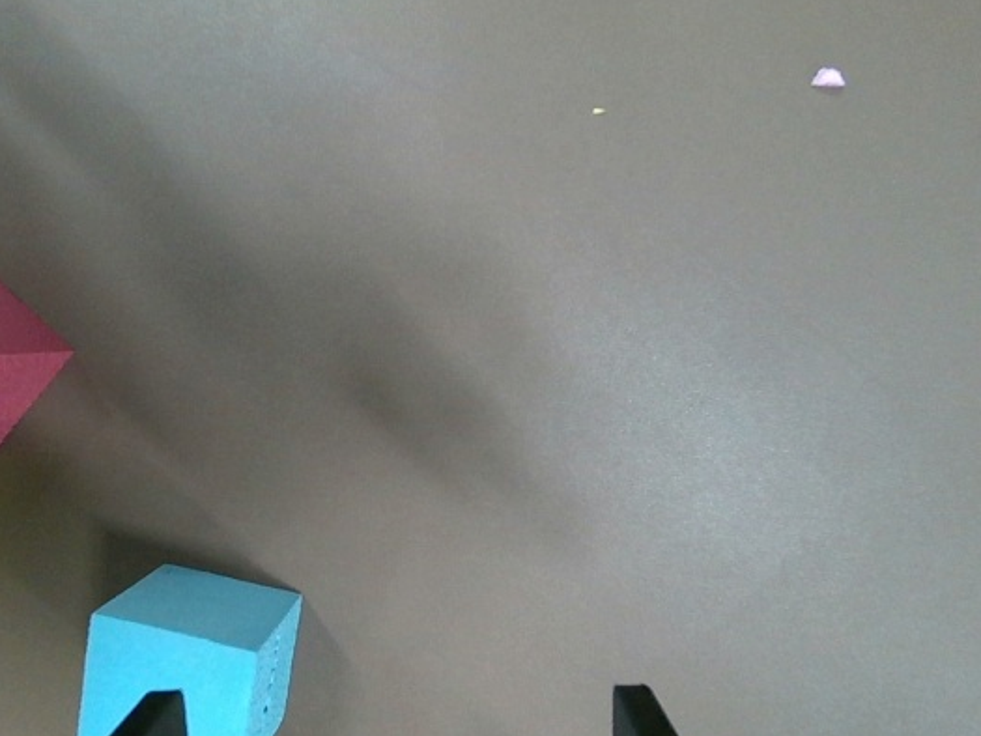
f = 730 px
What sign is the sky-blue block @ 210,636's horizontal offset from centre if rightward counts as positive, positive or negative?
Negative
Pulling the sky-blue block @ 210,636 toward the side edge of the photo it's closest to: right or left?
Left
